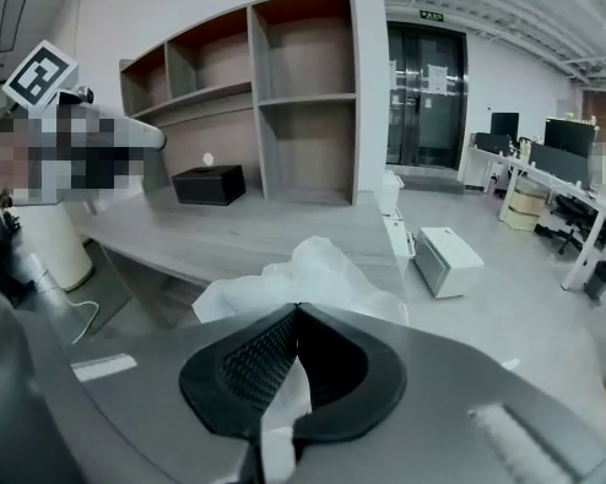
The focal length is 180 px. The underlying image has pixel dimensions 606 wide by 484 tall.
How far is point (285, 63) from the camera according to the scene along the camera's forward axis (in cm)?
38.7

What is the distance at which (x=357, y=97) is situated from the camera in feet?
1.061

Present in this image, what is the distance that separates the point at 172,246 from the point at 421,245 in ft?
4.503

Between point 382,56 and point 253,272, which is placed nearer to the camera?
point 253,272

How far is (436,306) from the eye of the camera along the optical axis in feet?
3.189

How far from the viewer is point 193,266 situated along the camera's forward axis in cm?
28.7

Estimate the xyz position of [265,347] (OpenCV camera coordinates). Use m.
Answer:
(-0.017, 0.051, 0.083)

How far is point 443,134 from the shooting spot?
92.95 inches

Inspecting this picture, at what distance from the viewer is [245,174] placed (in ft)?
2.059

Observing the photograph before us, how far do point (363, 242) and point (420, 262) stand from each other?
3.664 ft

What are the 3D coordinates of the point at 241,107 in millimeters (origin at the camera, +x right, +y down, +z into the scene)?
(-201, -430, 480)

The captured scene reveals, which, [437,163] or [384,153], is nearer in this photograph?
[384,153]

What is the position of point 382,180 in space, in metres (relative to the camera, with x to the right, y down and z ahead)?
(0.258, -0.192, 0.549)

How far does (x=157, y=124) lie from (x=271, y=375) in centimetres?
95.0

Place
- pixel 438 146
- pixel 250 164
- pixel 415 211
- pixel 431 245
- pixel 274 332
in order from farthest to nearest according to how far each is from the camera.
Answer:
pixel 438 146 → pixel 415 211 → pixel 431 245 → pixel 250 164 → pixel 274 332

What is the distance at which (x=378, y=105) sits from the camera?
417mm

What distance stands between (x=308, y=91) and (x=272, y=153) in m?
0.217

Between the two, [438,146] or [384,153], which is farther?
[438,146]

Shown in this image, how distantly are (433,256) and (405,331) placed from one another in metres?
1.221

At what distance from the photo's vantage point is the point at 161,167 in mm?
677

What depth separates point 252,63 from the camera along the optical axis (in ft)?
1.019

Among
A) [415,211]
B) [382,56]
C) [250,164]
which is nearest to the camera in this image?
[382,56]

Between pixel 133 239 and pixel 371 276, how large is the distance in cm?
51.7
